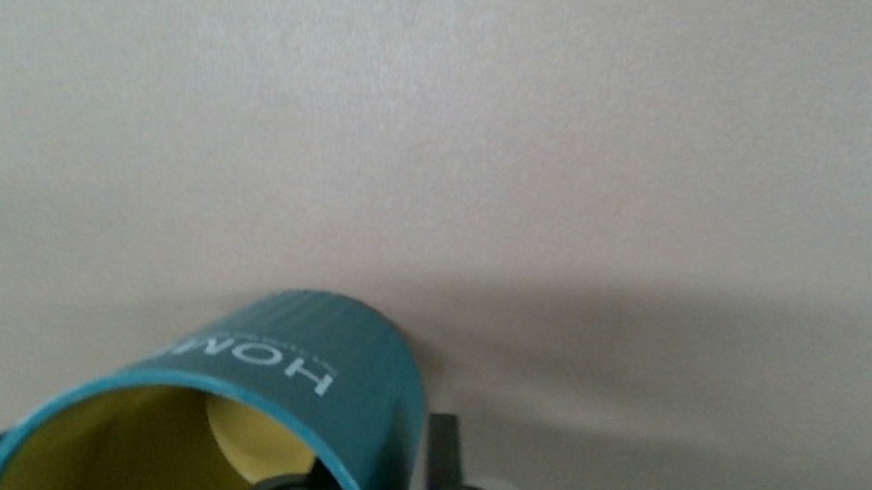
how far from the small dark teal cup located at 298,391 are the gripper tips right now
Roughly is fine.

4 centimeters.

